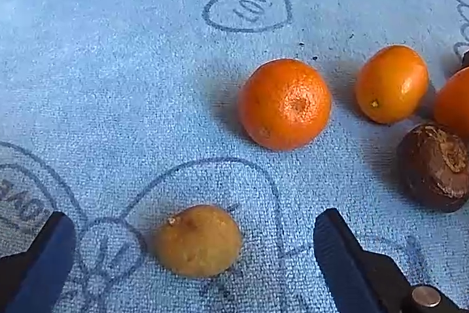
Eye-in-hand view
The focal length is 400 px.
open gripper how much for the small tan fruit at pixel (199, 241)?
2.9 centimetres.

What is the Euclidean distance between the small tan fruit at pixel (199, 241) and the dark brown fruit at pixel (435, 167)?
10.2 centimetres.

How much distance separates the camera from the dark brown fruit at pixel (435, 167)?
14.4 centimetres.

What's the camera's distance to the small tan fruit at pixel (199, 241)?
12.5 centimetres.

